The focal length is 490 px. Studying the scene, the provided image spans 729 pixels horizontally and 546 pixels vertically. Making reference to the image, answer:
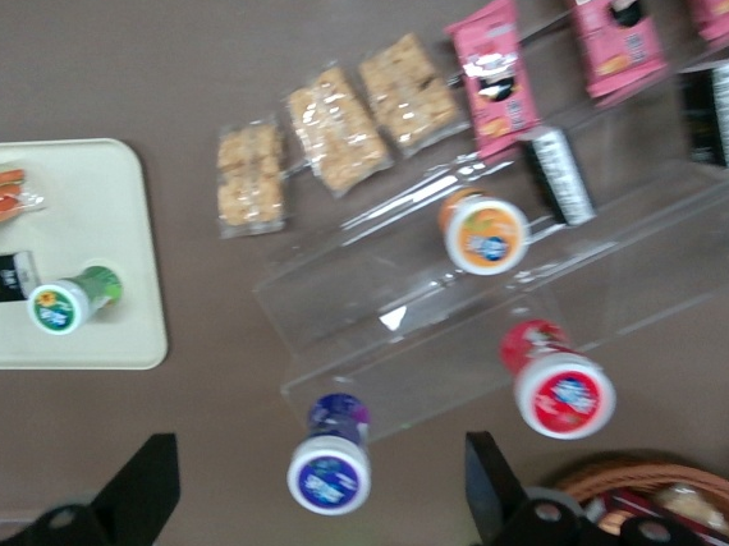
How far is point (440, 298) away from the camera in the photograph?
1.779ft

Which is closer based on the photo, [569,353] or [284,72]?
[569,353]

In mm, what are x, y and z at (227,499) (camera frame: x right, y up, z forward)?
(-178, -293, 634)

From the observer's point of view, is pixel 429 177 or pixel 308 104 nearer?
pixel 308 104

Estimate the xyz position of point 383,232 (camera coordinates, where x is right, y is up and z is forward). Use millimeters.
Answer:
(19, 43, 521)

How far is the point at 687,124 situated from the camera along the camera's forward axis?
38.6 cm

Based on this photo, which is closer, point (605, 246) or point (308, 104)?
point (308, 104)

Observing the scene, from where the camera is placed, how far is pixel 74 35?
493 millimetres

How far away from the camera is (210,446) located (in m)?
0.614

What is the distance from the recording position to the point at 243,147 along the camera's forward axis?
484mm

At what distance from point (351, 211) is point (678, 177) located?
331 mm

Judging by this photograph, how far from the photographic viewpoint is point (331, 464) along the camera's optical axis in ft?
1.108

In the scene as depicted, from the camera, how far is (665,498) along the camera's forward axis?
21.47 inches

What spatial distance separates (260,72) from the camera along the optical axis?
49.1 cm

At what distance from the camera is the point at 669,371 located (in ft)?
1.803

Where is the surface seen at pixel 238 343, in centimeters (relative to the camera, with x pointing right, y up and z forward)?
(-14.7, -8.2, 57.4)

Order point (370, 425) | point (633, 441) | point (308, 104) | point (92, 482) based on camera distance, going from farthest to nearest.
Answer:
point (92, 482)
point (633, 441)
point (308, 104)
point (370, 425)

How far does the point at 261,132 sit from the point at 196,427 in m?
0.370

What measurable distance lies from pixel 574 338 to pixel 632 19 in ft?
1.028

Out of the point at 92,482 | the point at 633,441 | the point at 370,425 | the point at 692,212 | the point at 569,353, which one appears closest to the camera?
the point at 569,353

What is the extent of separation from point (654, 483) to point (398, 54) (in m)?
0.534

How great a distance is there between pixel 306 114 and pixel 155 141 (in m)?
0.172

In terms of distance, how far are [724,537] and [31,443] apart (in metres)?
0.822
